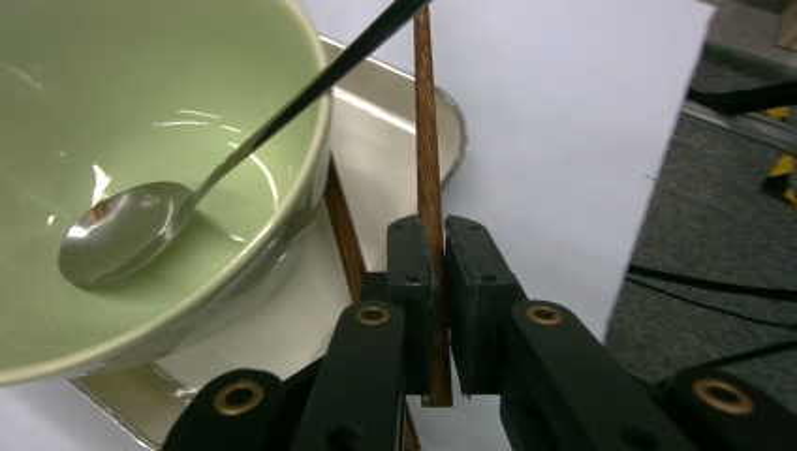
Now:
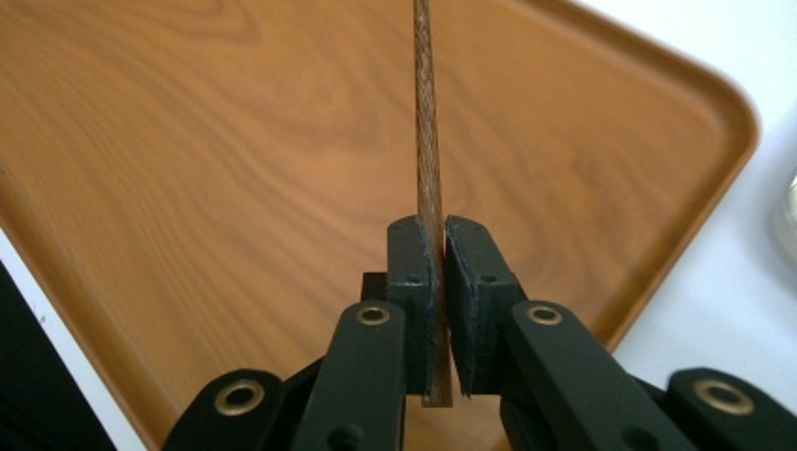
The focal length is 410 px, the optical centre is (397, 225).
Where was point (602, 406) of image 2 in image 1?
on the gripper
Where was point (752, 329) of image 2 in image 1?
out of view
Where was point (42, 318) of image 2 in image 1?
out of view
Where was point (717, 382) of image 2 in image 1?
on the gripper
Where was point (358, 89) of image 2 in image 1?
out of view
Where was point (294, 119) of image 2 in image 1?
out of view
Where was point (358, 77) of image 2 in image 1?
out of view
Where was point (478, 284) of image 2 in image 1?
on the gripper
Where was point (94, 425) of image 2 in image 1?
out of view
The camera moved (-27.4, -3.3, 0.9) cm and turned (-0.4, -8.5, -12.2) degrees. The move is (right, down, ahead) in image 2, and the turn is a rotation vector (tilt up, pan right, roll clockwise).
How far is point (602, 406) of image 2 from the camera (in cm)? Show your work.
Match in image 1: it moves with the camera, so can't triangulate
Depth by eye ≈ 5.0 cm
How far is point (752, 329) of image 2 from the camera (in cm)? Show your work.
Match in image 1: out of view, so can't triangulate
Depth by eye ≈ 14.8 cm
